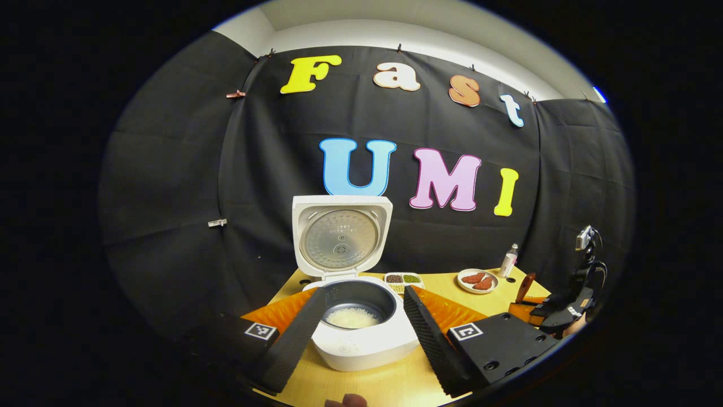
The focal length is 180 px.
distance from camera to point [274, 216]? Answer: 80.0 cm.
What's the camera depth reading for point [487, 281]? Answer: 60.8 cm.
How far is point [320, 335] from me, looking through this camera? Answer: 24.8 cm.
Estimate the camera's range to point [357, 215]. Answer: 41.9 cm.
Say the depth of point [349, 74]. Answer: 64.3 cm.
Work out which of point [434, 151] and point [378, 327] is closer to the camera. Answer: Point [378, 327].
